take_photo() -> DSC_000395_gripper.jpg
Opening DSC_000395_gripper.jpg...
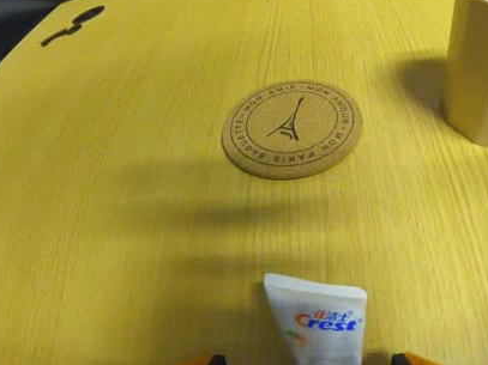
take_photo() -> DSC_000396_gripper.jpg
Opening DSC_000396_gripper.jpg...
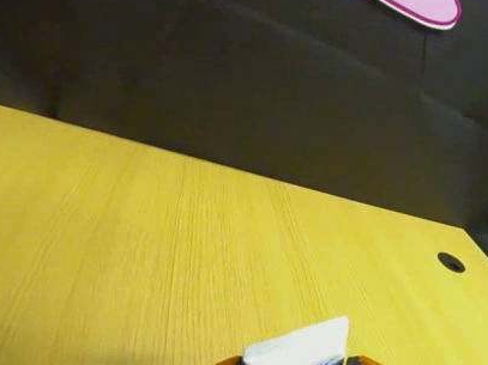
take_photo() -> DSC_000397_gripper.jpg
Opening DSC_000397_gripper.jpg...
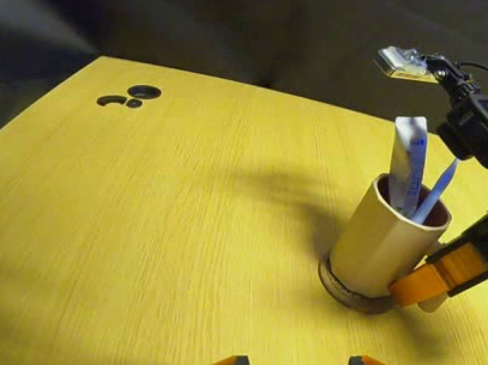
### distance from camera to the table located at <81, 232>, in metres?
Maybe 0.319 m.

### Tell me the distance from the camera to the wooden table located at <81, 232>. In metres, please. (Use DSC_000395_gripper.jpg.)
Maybe 0.226 m.

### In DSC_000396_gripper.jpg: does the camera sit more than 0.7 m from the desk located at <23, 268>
nope

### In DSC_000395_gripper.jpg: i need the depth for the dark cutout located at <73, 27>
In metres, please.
0.479 m.

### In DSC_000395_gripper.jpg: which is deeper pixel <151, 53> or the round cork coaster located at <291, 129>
I'd go with pixel <151, 53>.

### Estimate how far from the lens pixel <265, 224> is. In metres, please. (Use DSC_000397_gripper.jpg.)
Around 0.381 m.

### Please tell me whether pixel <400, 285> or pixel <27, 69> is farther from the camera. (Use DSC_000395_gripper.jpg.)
It would be pixel <27, 69>.

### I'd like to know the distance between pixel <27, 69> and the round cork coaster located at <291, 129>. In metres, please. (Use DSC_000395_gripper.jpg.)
Best guess: 0.394 m.

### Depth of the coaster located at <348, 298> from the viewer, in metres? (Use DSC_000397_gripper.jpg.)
0.309 m.

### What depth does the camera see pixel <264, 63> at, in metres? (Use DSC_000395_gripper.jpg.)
Roughly 0.293 m from the viewpoint.

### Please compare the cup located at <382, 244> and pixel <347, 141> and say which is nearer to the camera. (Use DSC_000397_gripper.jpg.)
It looks like the cup located at <382, 244> is nearer.

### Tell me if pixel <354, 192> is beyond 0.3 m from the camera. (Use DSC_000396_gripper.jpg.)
yep

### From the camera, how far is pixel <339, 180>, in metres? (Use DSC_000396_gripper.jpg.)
Maybe 0.565 m.

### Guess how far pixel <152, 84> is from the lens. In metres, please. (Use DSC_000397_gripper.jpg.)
The depth is 0.612 m.

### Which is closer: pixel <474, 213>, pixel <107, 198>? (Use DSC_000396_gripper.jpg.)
I'd say pixel <107, 198>.

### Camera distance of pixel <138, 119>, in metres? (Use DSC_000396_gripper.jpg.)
About 0.499 m from the camera.

